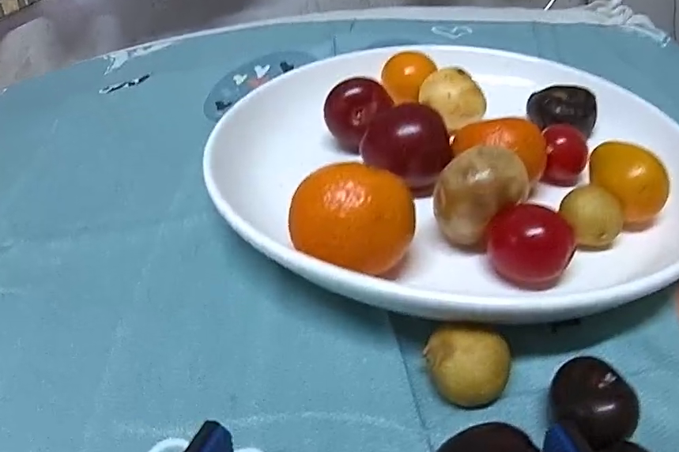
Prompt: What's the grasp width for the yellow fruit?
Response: My estimate is 0.027 m.

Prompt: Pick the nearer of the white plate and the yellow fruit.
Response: The yellow fruit is closer to the camera.

